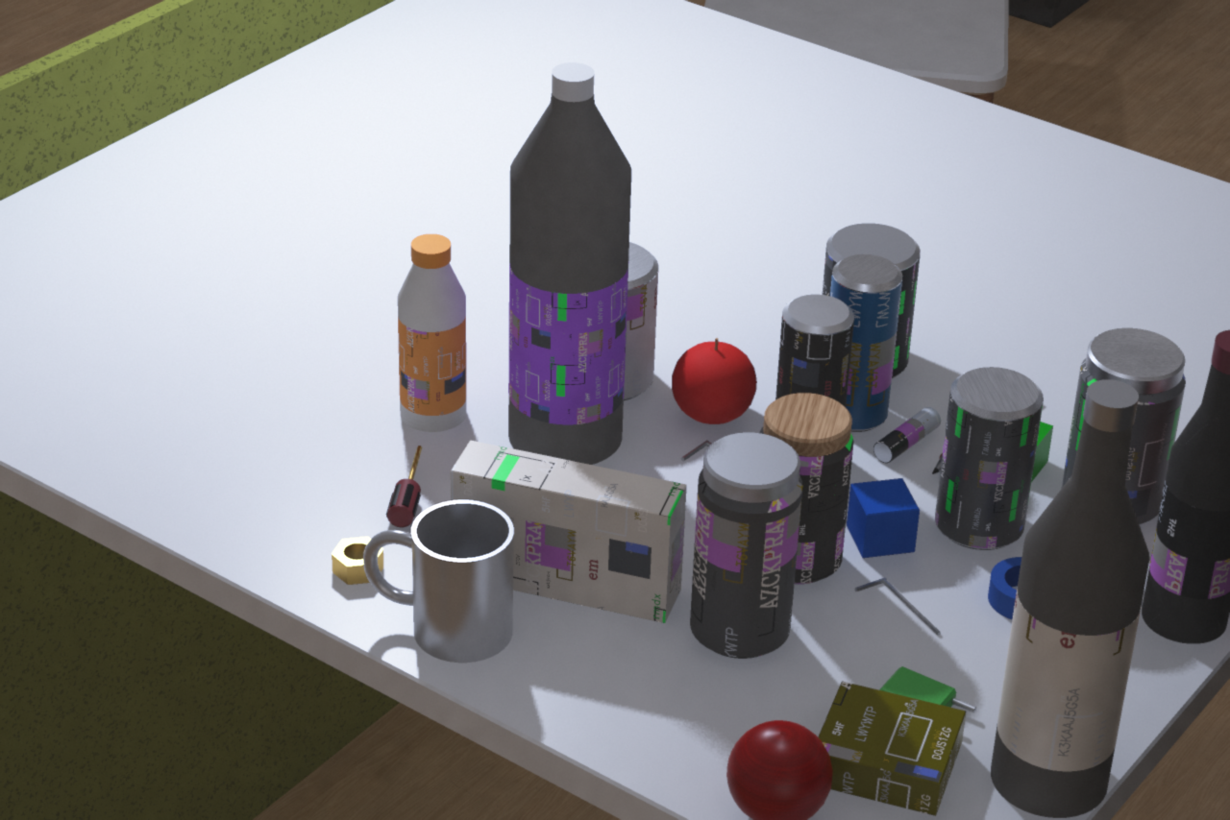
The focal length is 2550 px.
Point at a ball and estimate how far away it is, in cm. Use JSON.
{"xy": [779, 772], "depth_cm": 157.3}
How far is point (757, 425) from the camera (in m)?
1.986
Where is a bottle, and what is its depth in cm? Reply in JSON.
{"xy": [431, 339], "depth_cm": 191.8}
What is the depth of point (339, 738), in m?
3.026
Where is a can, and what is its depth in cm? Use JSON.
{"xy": [872, 333], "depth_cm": 192.7}
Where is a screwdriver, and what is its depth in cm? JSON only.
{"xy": [405, 497], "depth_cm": 185.9}
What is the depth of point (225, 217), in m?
2.229
